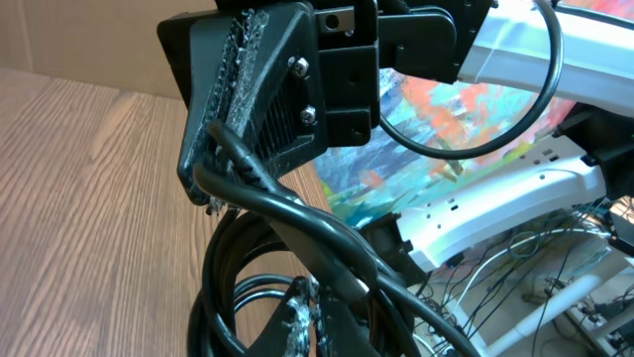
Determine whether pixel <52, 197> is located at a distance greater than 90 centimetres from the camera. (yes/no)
no
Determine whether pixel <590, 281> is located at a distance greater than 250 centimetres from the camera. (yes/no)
no
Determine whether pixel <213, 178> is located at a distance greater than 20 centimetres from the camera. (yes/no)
no
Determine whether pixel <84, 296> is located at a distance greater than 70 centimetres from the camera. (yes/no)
no
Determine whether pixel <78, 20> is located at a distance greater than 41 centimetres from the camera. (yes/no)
yes
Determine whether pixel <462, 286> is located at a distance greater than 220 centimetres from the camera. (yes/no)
no
